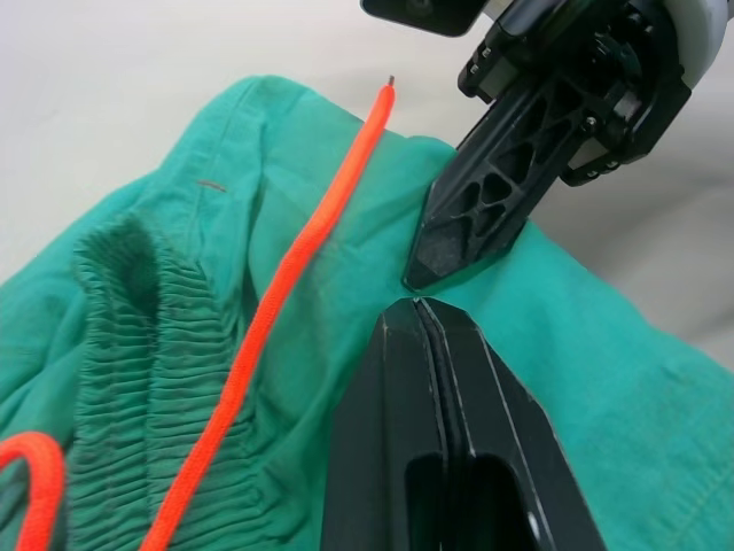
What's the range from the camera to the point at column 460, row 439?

about 5.8 centimeters

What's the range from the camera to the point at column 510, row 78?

about 13.6 centimeters

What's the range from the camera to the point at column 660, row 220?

about 18.1 centimeters

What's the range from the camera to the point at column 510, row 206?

about 12.8 centimeters

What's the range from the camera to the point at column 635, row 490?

about 8.8 centimeters

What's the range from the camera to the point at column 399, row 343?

about 7.2 centimeters

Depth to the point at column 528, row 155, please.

about 13.3 centimeters

